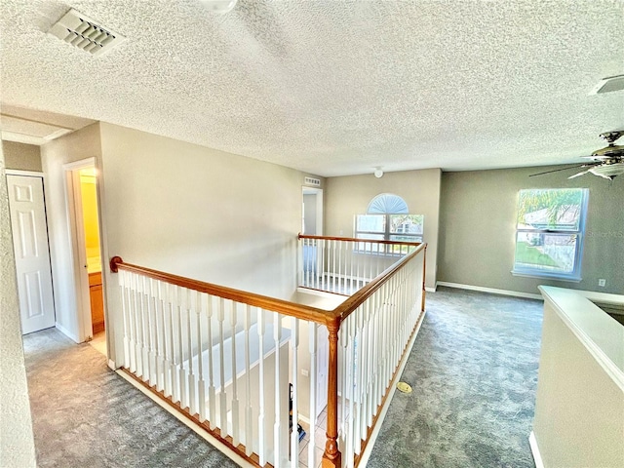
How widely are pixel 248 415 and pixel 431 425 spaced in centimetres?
134

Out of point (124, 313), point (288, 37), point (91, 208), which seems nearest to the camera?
point (288, 37)

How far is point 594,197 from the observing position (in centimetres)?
419

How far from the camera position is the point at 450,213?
532 cm

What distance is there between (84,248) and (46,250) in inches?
31.4

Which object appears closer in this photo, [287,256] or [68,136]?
[68,136]

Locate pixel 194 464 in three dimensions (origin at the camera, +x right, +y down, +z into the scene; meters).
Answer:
(-0.70, 1.38, 1.57)

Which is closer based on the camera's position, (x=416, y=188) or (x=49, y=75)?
(x=49, y=75)

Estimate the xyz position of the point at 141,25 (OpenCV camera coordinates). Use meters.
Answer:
(-0.76, -0.92, 1.16)

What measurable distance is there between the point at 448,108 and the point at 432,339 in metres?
2.56

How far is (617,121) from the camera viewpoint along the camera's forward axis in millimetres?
2318

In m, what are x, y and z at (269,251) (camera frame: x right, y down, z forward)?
(-0.71, 0.29, 4.38)

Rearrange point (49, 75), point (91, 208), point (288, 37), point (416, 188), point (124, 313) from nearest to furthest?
1. point (288, 37)
2. point (49, 75)
3. point (124, 313)
4. point (91, 208)
5. point (416, 188)

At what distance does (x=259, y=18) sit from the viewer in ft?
3.70

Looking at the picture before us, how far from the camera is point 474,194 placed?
5082 millimetres

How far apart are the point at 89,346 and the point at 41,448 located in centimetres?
148

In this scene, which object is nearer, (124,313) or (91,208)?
(124,313)

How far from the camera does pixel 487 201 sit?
4969 mm

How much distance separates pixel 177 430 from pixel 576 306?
262cm

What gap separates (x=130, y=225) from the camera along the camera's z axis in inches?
99.7

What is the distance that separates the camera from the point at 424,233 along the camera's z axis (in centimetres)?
516

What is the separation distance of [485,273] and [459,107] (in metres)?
4.13

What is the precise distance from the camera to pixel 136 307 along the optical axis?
2.27m
